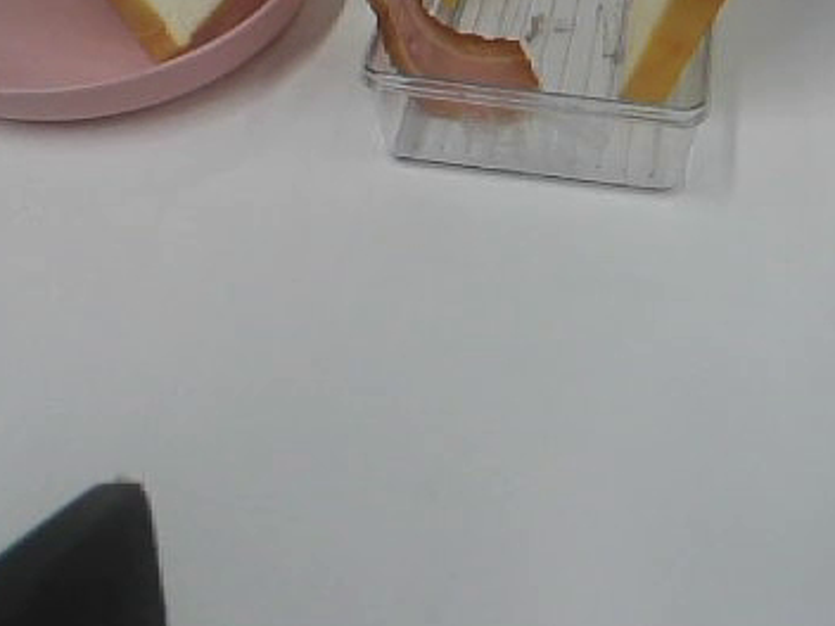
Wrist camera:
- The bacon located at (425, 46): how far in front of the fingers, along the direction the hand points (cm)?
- 36.2 centimetres
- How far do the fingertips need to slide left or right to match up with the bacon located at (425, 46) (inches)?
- 1.4 inches to the left
